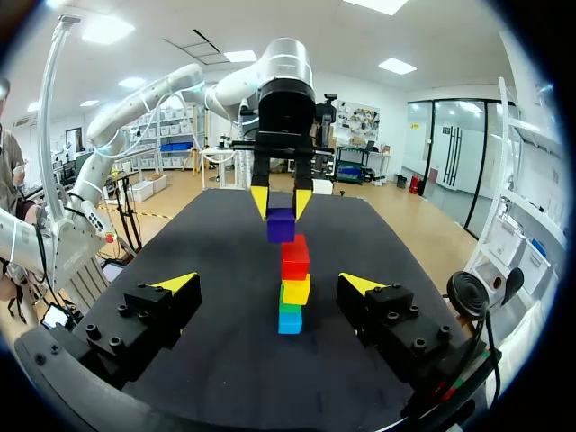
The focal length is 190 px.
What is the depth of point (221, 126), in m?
4.09
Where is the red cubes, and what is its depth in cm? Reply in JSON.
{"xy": [295, 259], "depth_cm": 21.1}
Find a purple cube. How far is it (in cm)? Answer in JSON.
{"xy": [280, 225], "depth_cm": 20.5}
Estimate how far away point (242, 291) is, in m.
0.30
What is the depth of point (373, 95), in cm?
366.8
